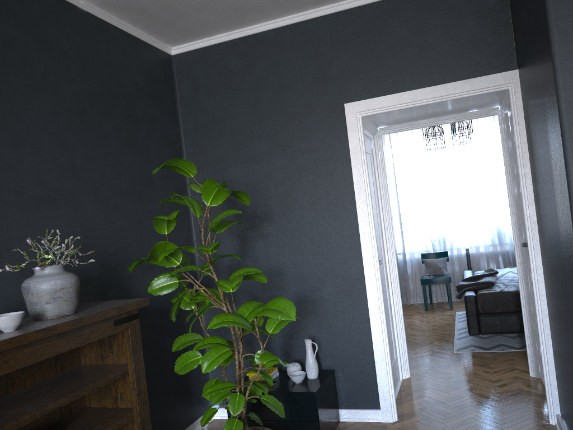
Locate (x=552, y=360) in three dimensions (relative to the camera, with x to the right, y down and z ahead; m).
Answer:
(1.69, 0.87, 3.14)

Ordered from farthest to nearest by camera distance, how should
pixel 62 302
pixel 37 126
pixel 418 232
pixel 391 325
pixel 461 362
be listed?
pixel 418 232, pixel 461 362, pixel 391 325, pixel 37 126, pixel 62 302

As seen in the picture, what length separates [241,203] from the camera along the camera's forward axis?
387cm

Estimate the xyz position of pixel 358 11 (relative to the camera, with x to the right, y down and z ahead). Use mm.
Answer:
(510, -1499, 3519)

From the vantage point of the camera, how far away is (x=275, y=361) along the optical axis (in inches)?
103

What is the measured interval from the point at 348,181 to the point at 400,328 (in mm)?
1582

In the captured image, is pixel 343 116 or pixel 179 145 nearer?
pixel 343 116

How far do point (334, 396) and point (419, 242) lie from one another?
4712 millimetres

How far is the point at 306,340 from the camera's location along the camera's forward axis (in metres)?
3.48

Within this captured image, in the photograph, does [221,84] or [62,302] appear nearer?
[62,302]

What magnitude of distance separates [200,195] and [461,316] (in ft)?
13.9

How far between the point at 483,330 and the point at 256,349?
244 cm

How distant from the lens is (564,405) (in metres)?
2.94

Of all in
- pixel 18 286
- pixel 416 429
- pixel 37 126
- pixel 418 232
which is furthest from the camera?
pixel 418 232

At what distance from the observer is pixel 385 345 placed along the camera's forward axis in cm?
351

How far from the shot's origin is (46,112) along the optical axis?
107 inches

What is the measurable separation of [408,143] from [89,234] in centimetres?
598

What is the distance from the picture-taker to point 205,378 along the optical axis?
3.95 m

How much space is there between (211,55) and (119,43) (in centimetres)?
76

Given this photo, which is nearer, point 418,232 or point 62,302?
point 62,302

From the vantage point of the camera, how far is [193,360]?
2838 millimetres

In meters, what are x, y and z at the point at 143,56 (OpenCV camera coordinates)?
(-1.05, -1.22, 3.65)

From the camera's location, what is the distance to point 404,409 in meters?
3.70
